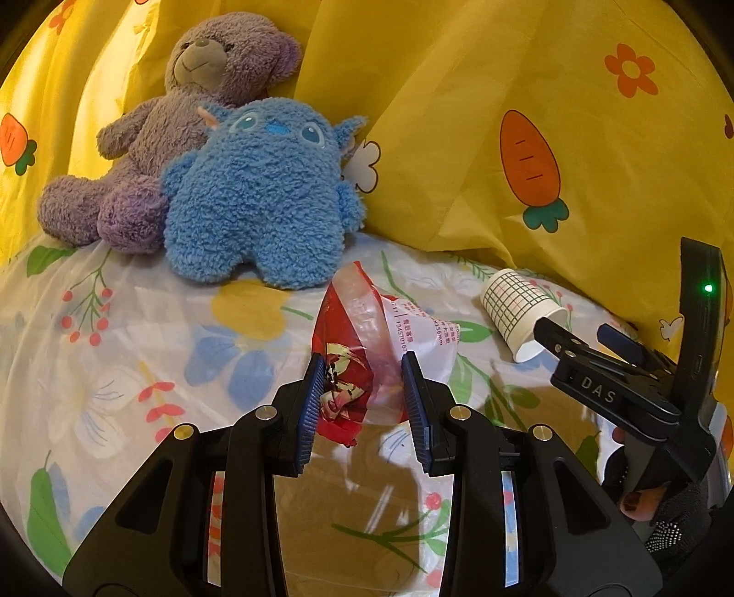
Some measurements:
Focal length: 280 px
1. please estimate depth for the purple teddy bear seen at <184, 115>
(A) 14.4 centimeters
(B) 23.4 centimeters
B
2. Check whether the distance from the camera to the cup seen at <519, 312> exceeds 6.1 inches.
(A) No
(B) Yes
B
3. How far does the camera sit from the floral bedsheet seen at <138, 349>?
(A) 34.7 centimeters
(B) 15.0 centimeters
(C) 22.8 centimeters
B
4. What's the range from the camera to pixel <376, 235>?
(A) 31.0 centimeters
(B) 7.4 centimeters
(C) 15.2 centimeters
A
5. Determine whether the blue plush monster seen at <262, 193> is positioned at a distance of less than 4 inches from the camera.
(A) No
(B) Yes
A
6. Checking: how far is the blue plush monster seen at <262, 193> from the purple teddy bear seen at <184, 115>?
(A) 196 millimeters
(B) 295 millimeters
A
